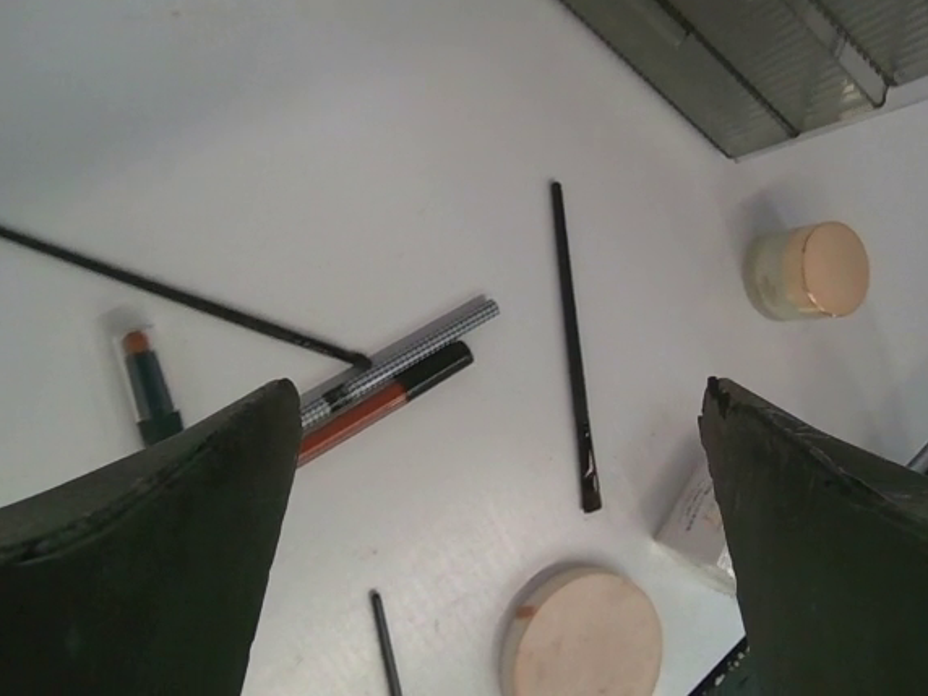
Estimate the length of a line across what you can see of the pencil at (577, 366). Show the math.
Physical span ≈ 17.6 cm
Endpoints: (558, 181), (592, 511)
Apparent span = √((592 − 558)² + (511 − 181)²) = 332 px
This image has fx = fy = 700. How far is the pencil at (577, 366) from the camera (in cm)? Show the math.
Distance = focal length × physical span / apparent span = 700 × 17.6 / 332 = 37.1 cm
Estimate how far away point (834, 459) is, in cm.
9.6
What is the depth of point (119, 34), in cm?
28.8
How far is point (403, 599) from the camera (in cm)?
32.6
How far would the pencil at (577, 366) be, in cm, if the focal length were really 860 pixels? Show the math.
Distance = focal length × physical span / apparent span = 860 × 17.6 / 332 = 45.6 cm
